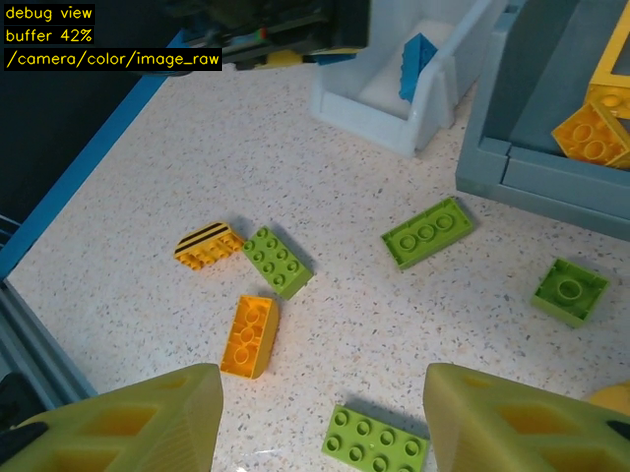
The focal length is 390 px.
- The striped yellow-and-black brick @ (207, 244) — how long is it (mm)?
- The overall length of the striped yellow-and-black brick @ (207, 244) works out to 61mm.
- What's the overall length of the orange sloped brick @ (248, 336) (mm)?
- The length of the orange sloped brick @ (248, 336) is about 65mm.
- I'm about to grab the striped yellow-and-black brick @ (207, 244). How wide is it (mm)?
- The width across the striped yellow-and-black brick @ (207, 244) works out to 35mm.
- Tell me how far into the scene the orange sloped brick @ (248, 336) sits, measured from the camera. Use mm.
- Seen from the camera, the orange sloped brick @ (248, 336) lies at a depth of 314mm.
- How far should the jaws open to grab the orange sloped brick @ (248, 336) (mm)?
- The orange sloped brick @ (248, 336) has a width of 37mm.
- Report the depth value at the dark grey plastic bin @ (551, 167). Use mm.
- The range from the camera to the dark grey plastic bin @ (551, 167) is 236mm.
